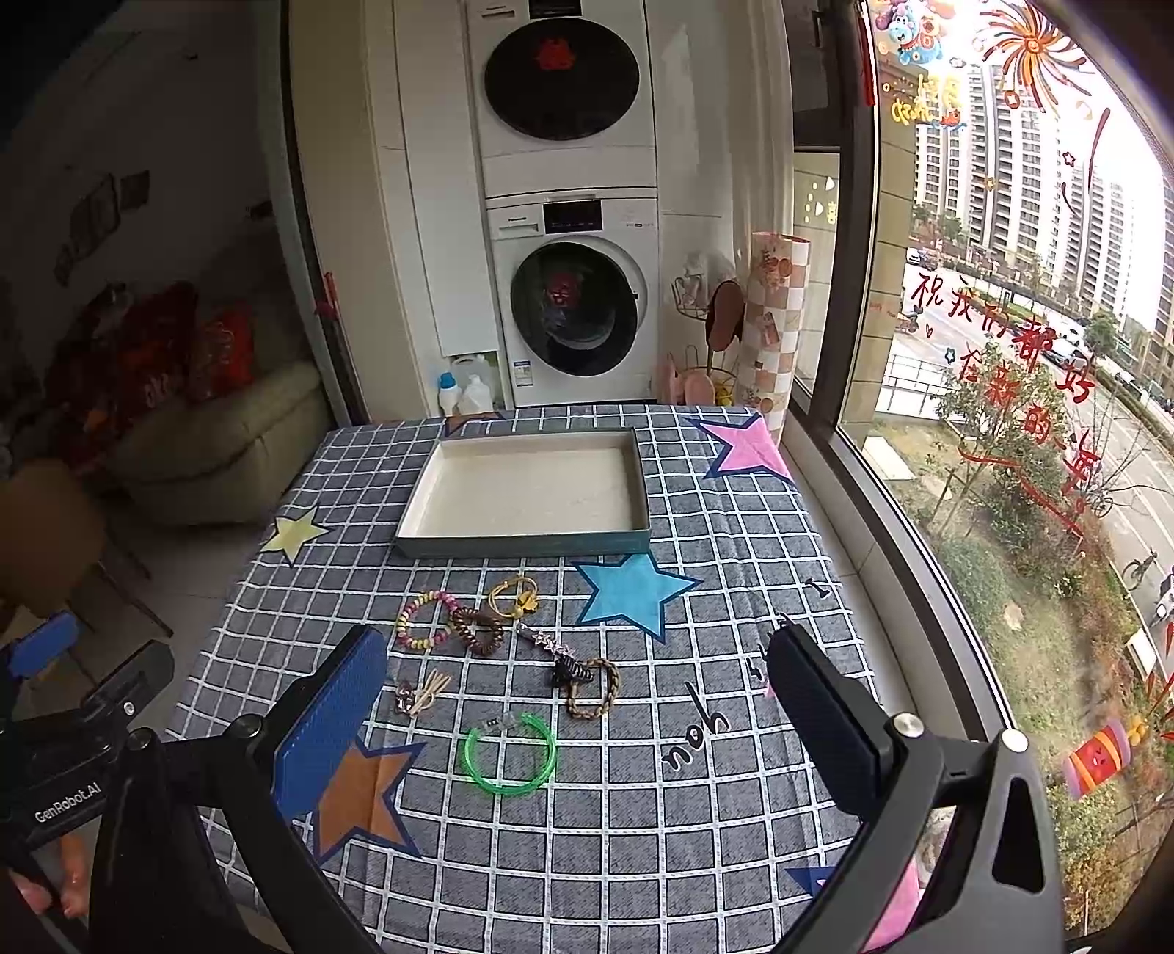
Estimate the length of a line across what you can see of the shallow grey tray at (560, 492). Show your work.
Physical size ≈ 30.4 cm
Edge pixels: (408, 499), (644, 490)
Apparent size = √((644 - 408)² + (499 - 490)²) = 236 px
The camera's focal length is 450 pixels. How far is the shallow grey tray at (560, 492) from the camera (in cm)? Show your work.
Depth = focal length × physical size / apparent size = 450 × 30.4 / 236 = 58.0 cm
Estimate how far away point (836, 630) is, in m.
0.387
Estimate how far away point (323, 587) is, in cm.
48.0
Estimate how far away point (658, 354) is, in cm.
166.2
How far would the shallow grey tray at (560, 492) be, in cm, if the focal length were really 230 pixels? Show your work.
Depth = focal length × physical size / apparent size = 230 × 30.4 / 236 = 29.6 cm
